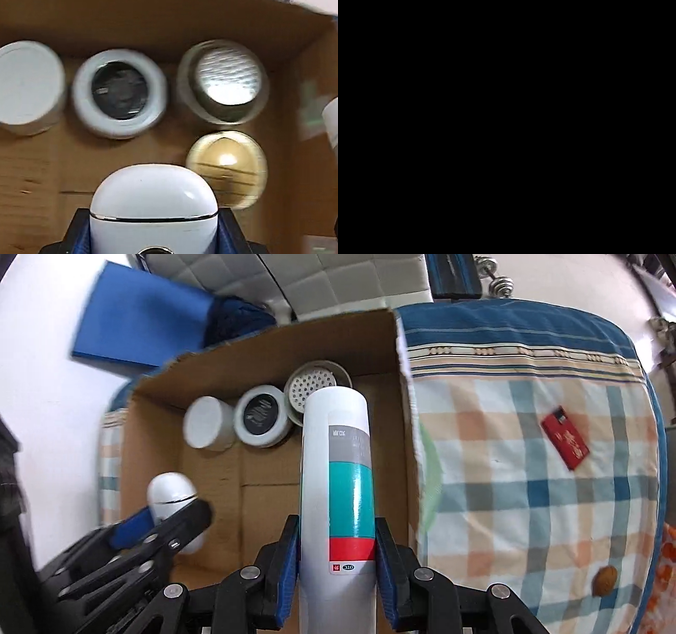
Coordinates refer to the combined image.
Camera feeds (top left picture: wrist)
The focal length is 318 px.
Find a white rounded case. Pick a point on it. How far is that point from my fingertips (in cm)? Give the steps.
Where the fingertips would meet: at (150, 215), depth ≈ 13.1 cm
White rounded case: at (155, 237), depth ≈ 10.2 cm
Ahead = object depth − fingertip depth = 10.2 − 13.1 = -2.9 cm
Right of the fingertips ≈ 0.2 cm
Down from the fingertips ≈ 0.0 cm
Total distance = √(ahead² + right² + down²) = √((-2.9)² + 0.2² + 0.0²) = 2.9 cm
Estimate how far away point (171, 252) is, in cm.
10.2
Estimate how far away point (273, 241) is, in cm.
25.9
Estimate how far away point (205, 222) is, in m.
0.105
